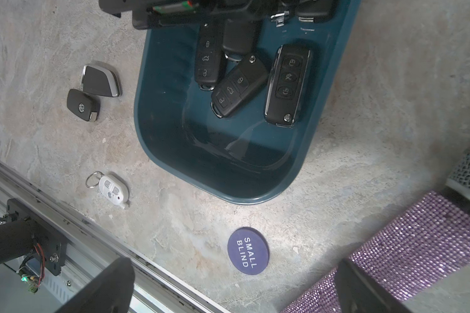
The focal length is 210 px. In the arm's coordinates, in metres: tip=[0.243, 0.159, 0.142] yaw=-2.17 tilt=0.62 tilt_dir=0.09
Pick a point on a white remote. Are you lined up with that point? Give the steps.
White remote: pixel (112, 188)
Spot straight below the gripper: (288, 197)
Error right in the image: about -0.253 m
Error up in the image: about -0.011 m, after correcting for the viewing angle (in raw pixels, the point is above the landing spot)
Image right, in the arm's axes = (cos(yaw), sin(yaw)) = (cos(-2.17), sin(-2.17)) = (-0.564, -0.826)
Image up, in the arm's axes = (-sin(yaw), cos(yaw)) = (0.826, -0.564)
Move = error right * image right + error up * image up = -0.253 * (-0.564, -0.826) + (-0.011) * (0.826, -0.564) = (0.134, 0.215) m
Target = tip + move = (0.243, 0.159) + (0.134, 0.215) = (0.377, 0.374) m
Length of the move = sqrt(0.134^2 + 0.215^2) = 0.253 m
Lined up (within 0.02 m)? 0.253 >= 0.02, so no
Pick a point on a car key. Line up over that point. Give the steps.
Car key: pixel (294, 56)
Spot straight below the gripper: (288, 197)
Error right in the image: about 0.010 m
Error up in the image: about 0.123 m
Image right, in the arm's axes = (cos(yaw), sin(yaw)) = (cos(-2.17), sin(-2.17)) = (-0.564, -0.826)
Image up, in the arm's axes = (-sin(yaw), cos(yaw)) = (0.826, -0.564)
Move = error right * image right + error up * image up = 0.010 * (-0.564, -0.826) + 0.123 * (0.826, -0.564) = (0.096, -0.078) m
Target = tip + move = (0.243, 0.159) + (0.096, -0.078) = (0.339, 0.081) m
Length of the move = sqrt(0.096^2 + (-0.078)^2) = 0.124 m
Lined up before moving (within 0.02 m)? 0.124 >= 0.02, so no
